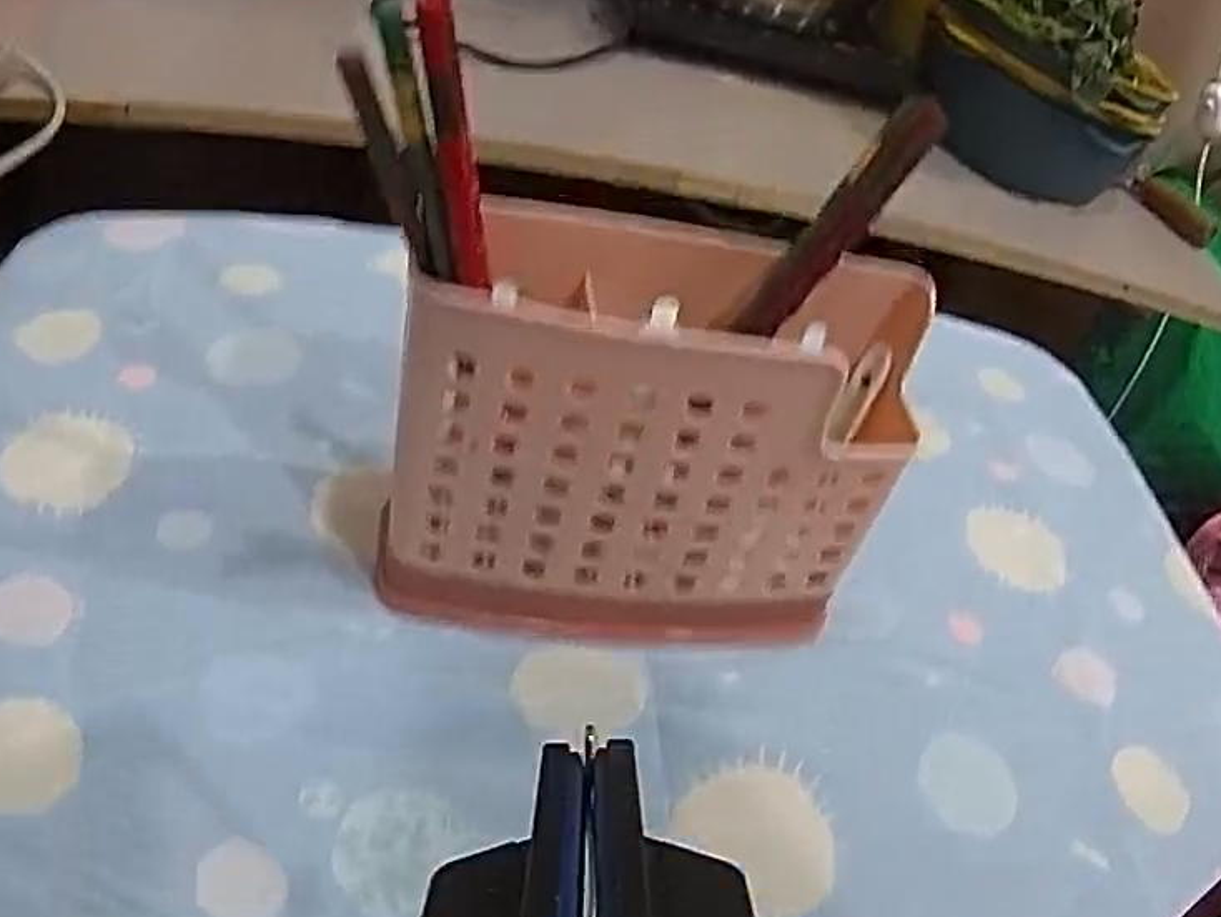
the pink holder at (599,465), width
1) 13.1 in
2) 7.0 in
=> 2) 7.0 in
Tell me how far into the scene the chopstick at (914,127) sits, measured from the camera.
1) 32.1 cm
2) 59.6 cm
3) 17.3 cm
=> 1) 32.1 cm
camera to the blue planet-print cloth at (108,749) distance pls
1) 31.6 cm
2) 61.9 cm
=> 1) 31.6 cm
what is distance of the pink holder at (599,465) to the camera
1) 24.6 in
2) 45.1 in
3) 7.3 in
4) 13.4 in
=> 4) 13.4 in
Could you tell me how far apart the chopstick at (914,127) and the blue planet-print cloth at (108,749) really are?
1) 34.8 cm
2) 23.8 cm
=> 1) 34.8 cm
